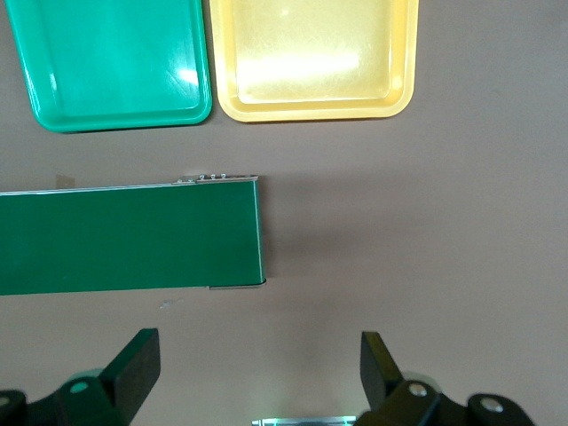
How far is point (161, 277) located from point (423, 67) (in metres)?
0.475

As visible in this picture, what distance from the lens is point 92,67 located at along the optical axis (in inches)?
19.02

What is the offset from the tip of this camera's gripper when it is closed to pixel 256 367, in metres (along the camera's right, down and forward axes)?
(-0.044, 0.217, 0.454)

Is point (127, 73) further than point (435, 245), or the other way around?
point (435, 245)

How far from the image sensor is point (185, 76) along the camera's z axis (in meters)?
0.485

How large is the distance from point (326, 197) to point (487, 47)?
0.305 metres

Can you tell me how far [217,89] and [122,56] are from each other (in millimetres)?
148

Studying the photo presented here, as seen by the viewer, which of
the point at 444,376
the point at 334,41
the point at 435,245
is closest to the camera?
the point at 334,41

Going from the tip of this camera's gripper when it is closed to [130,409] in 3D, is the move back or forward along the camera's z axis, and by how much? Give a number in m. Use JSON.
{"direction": "back", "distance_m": 0.042}

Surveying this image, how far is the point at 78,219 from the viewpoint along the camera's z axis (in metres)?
0.469

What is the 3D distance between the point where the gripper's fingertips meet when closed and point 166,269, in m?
0.362

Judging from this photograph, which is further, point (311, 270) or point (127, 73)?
point (311, 270)

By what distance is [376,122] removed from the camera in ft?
1.639

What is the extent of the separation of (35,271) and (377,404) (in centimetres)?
54.0

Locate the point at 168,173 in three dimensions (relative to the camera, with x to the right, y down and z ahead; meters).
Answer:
(-0.181, -0.063, 0.524)

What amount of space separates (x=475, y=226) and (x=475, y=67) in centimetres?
23.8

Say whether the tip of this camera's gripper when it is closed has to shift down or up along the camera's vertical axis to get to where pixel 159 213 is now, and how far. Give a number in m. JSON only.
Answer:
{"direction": "up", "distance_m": 0.061}

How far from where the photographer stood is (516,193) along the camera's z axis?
525 mm

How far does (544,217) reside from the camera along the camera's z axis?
535 millimetres

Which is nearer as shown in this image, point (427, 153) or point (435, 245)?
point (427, 153)

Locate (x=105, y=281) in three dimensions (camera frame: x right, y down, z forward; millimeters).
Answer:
(-261, 97, 492)

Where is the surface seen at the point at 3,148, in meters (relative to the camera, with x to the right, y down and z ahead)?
(-0.430, -0.100, 0.517)

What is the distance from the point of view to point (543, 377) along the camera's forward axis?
24.19 inches

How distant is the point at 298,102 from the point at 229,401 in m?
0.547

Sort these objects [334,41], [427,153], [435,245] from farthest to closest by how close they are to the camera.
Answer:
[435,245] > [427,153] > [334,41]

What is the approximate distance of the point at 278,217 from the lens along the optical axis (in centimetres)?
54.1

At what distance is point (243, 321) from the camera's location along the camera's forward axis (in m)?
0.593
